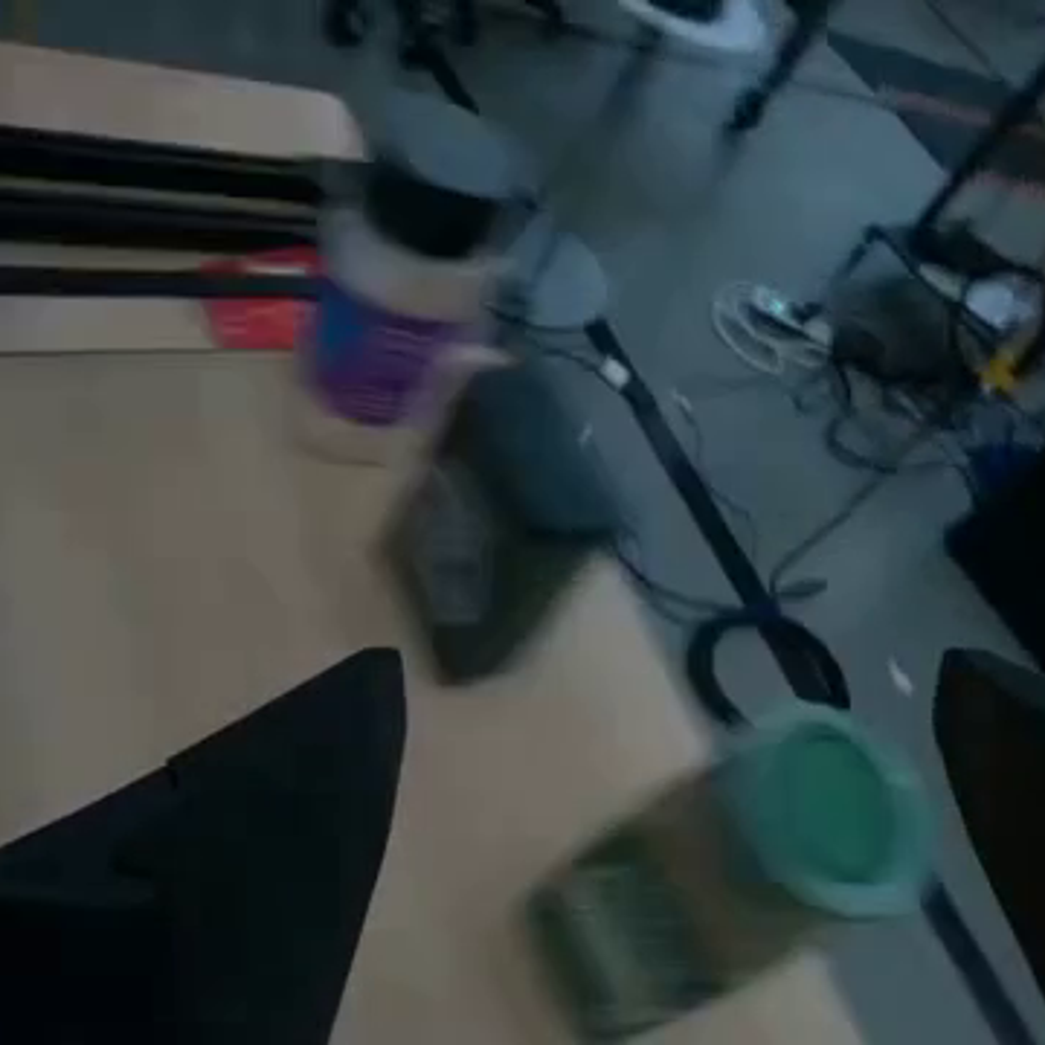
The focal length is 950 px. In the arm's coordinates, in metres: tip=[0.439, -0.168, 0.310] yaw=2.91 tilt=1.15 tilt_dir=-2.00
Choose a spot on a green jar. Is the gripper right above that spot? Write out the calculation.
Green jar: pixel (761, 854)
Where the gripper would land: below the picture
Error right in the picture ≈ 0.052 m
Error up in the picture ≈ 0.013 m
Picture right, in the arm's axes = (cos(yaw), sin(yaw)) = (cos(2.91), sin(2.91)) = (-0.973, 0.230)
Picture up, in the arm's axes = (-sin(yaw), cos(yaw)) = (-0.230, -0.973)
Move = error right × picture right + error up × picture up = 0.052 × (-0.973, 0.230) + 0.013 × (-0.230, -0.973) = (-0.054, -0.001) m
New position = tip + move = (0.439, -0.168) + (-0.054, -0.001) = (0.385, -0.169) m
Length of the move = √((-0.054)² + (-0.001)²) = 0.054 m
Lined up (within 0.02 m)? 0.054 ≥ 0.02, so no
